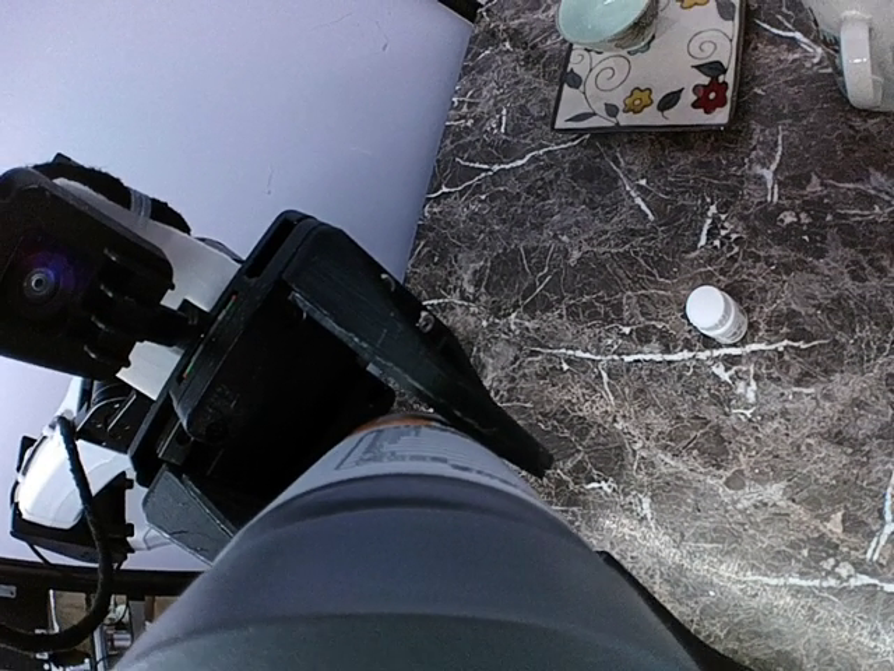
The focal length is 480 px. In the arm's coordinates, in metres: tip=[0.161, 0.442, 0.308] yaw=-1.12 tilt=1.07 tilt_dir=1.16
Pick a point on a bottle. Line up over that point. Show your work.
Bottle: pixel (713, 311)
Where the gripper would land: (759, 483)
Gap right in the image ≈ -0.005 m
Gap up in the image ≈ 0.118 m
Image right, in the arm's axes = (cos(yaw), sin(yaw)) = (cos(-1.12), sin(-1.12)) = (0.436, -0.900)
Image up, in the arm's axes = (-sin(yaw), cos(yaw)) = (0.900, 0.436)
Move = gap right × image right + gap up × image up = -0.005 × (0.436, -0.900) + 0.118 × (0.900, 0.436) = (0.104, 0.056) m
New position = tip + move = (0.161, 0.442) + (0.104, 0.056) = (0.265, 0.498) m
Length of the move = √(0.104² + 0.056²) = 0.118 m
Lined up to begin with (within 0.02 m)? 0.118 ≥ 0.02, so no
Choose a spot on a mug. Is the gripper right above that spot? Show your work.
Mug: pixel (612, 35)
Where the gripper would land: (759, 483)
Gap right in the image ≈ -0.019 m
Gap up in the image ≈ 0.386 m
Image right, in the arm's axes = (cos(yaw), sin(yaw)) = (cos(-1.12), sin(-1.12)) = (0.436, -0.900)
Image up, in the arm's axes = (-sin(yaw), cos(yaw)) = (0.900, 0.436)
Move = gap right × image right + gap up × image up = -0.019 × (0.436, -0.900) + 0.386 × (0.900, 0.436) = (0.339, 0.185) m
New position = tip + move = (0.161, 0.442) + (0.339, 0.185) = (0.500, 0.627) m
Length of the move = √(0.339² + 0.185²) = 0.386 m
Lined up (within 0.02 m)? 0.386 ≥ 0.02, so no
